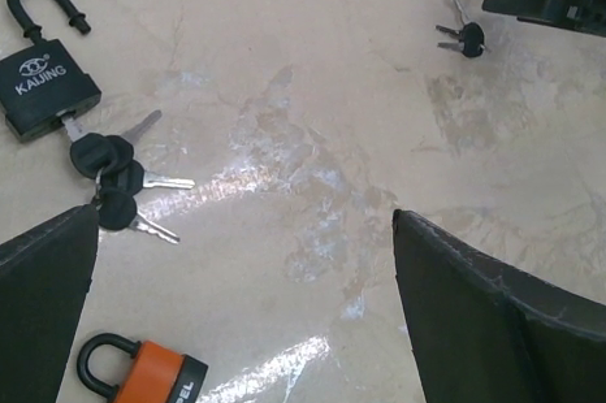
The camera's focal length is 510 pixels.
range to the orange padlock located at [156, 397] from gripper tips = 193 mm
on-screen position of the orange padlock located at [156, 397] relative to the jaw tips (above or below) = Below
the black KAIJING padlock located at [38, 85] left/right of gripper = Left
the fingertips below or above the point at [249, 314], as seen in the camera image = Above
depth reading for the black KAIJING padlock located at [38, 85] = 307 mm
